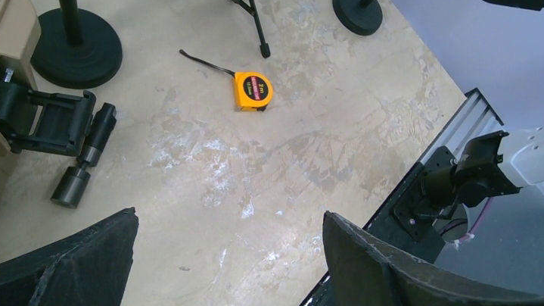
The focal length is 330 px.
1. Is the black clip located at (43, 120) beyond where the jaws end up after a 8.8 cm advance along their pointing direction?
Yep
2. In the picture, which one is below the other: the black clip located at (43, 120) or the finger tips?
The finger tips
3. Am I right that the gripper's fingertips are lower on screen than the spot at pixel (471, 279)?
Nope
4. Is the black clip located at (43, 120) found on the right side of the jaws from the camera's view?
Nope
